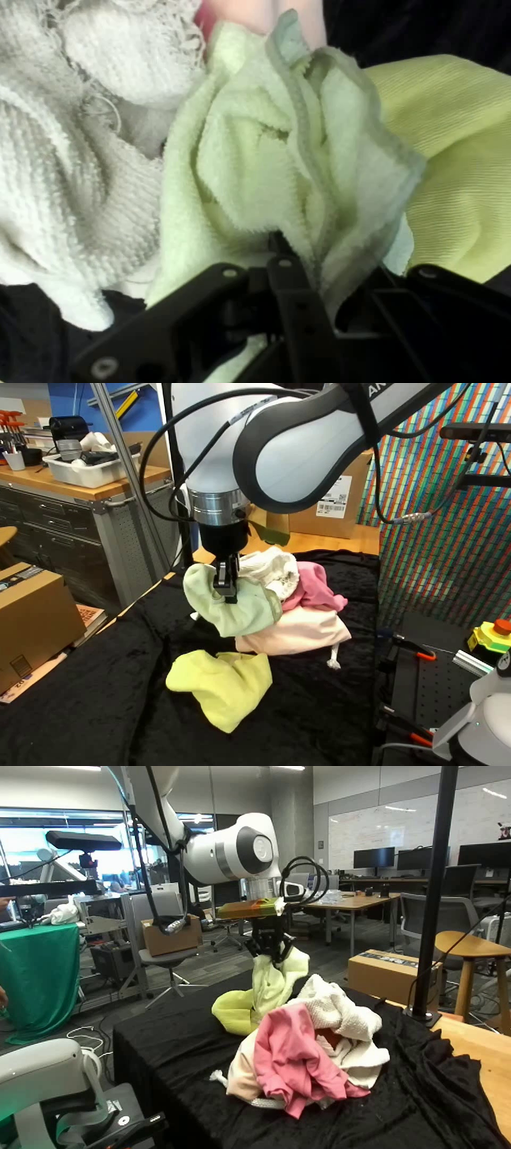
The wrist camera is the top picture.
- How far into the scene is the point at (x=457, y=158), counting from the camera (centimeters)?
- It's about 25 cm away.
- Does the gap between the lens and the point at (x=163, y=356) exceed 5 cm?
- yes
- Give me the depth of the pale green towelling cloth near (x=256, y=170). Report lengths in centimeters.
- I'd estimate 15 cm.
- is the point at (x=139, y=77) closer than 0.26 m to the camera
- yes
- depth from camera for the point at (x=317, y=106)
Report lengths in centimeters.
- It's about 15 cm away.
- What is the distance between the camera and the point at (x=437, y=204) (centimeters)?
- Approximately 25 cm.
